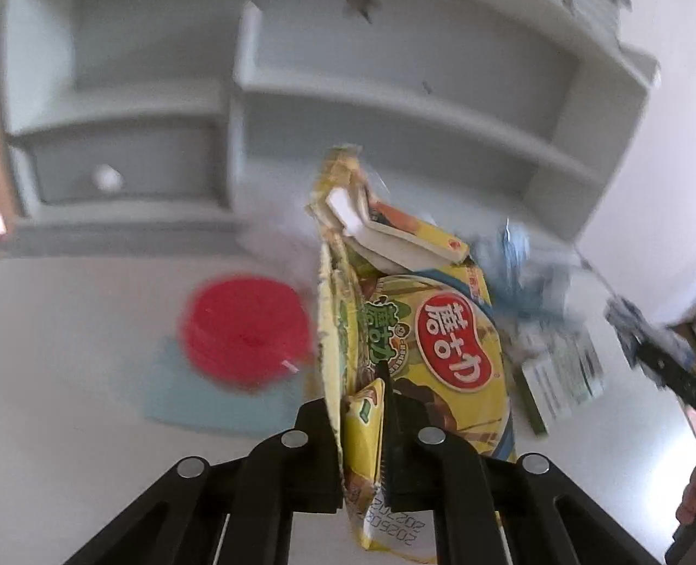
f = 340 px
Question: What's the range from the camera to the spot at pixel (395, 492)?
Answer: 6.3 centimeters.

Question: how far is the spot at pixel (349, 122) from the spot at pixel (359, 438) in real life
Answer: 41.7 centimeters.

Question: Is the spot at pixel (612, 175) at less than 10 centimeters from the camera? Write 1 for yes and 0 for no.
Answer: 0

